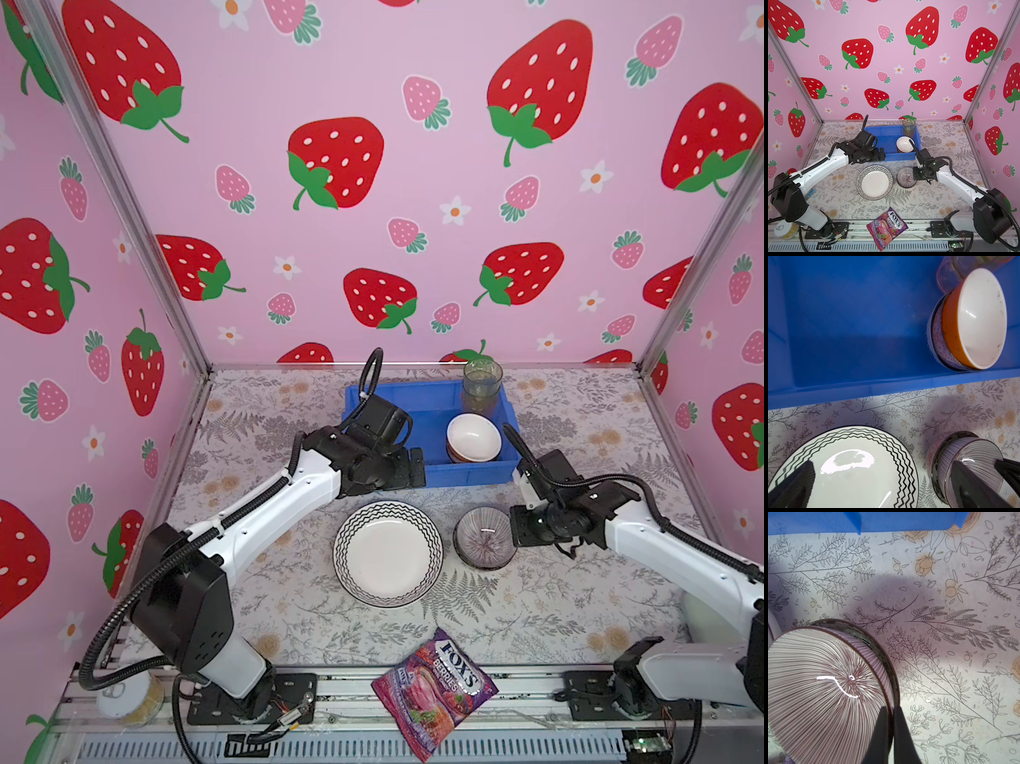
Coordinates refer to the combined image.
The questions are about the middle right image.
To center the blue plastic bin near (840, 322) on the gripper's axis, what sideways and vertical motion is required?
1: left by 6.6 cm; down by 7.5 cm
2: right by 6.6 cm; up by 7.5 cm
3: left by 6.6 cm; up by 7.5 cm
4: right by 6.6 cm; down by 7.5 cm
3
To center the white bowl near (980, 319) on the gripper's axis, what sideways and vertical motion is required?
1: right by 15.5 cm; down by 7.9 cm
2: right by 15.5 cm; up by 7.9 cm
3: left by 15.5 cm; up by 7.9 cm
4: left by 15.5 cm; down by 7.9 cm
2
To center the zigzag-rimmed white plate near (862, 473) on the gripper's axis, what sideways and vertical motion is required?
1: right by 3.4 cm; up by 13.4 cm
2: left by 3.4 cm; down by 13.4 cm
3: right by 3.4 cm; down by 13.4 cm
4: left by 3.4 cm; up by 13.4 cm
2
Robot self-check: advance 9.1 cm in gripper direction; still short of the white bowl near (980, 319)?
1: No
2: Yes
2
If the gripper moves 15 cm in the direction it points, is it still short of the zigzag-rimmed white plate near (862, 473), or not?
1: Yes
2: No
2
